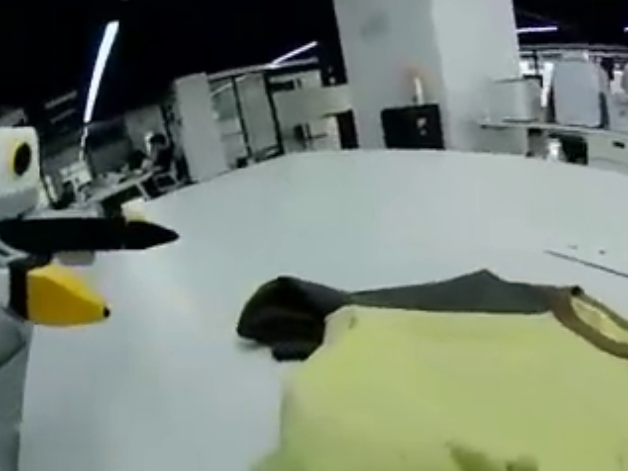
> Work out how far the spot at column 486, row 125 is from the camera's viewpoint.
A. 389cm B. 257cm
B. 257cm
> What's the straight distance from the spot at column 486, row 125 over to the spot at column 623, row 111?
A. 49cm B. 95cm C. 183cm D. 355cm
B. 95cm
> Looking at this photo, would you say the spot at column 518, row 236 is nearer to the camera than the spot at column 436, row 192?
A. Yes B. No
A. Yes
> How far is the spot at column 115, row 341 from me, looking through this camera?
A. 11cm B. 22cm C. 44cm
C. 44cm
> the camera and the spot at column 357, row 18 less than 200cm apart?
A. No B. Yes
A. No
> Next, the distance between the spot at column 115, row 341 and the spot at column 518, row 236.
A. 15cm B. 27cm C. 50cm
C. 50cm
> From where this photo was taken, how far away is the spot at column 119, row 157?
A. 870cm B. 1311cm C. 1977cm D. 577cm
D. 577cm
